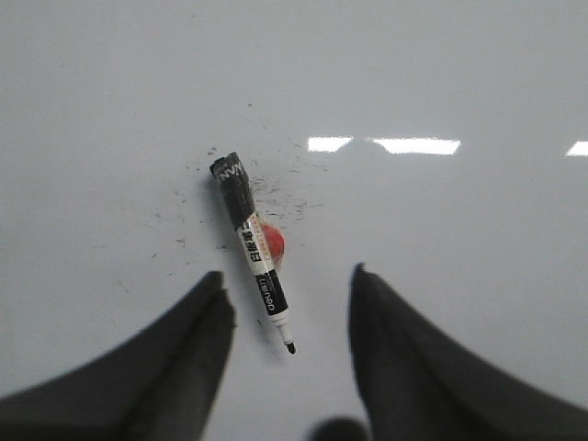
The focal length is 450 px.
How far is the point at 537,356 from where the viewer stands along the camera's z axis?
0.34m

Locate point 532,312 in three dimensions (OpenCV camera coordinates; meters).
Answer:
(0.174, 0.082, 0.332)

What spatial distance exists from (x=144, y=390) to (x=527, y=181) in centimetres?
32.2

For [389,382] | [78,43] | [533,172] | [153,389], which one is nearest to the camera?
[153,389]

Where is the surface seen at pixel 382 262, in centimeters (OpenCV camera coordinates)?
(6.3, 4.5, 32.5)

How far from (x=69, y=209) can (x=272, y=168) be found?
141 millimetres

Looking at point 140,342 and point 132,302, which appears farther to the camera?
point 132,302

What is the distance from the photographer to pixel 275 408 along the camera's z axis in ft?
1.09

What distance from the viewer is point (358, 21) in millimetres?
310

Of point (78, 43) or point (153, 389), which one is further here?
point (78, 43)

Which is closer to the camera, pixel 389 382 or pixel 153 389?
pixel 153 389

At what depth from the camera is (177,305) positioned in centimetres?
10.2

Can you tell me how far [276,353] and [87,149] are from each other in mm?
194

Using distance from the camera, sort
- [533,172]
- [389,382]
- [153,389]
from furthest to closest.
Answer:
[533,172] > [389,382] > [153,389]

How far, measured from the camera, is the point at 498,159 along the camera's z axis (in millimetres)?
322

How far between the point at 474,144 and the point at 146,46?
0.775ft

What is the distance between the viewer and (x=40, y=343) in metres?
0.32

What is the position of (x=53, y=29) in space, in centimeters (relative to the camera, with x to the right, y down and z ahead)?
(-15.9, -11.3, 30.0)

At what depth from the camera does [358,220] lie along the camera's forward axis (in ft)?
1.06

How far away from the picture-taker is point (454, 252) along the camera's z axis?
1.072ft

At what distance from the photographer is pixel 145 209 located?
1.026ft

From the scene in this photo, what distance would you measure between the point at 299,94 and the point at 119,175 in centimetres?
13.6

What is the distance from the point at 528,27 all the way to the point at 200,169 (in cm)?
24.8
